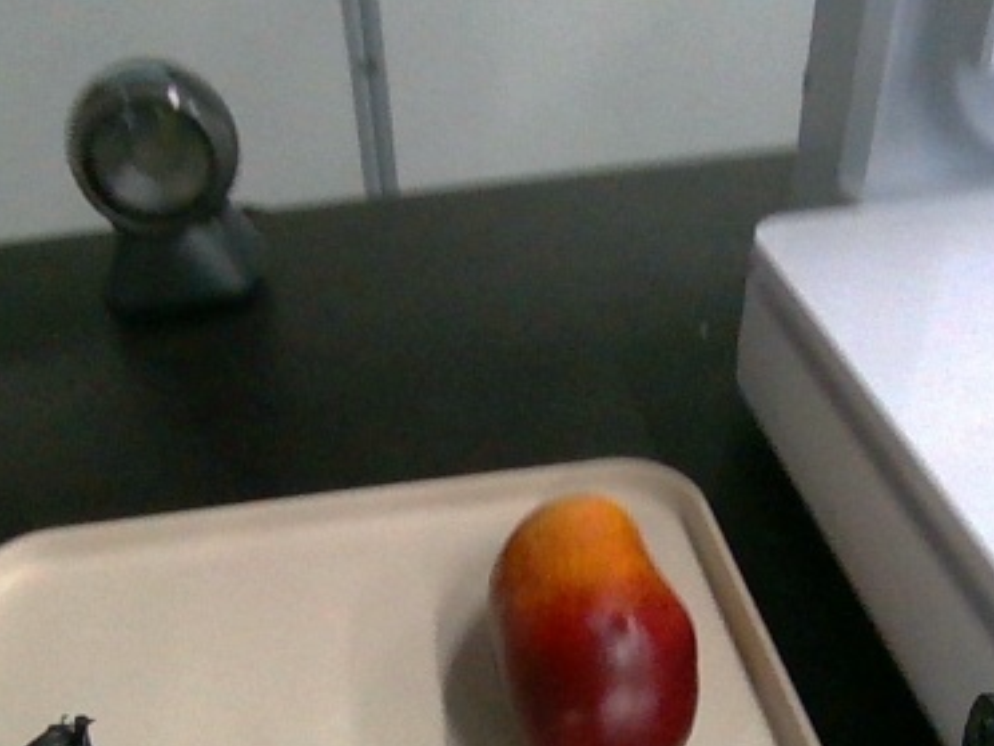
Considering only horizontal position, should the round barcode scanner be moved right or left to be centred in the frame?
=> Right
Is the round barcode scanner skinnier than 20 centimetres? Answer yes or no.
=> Yes
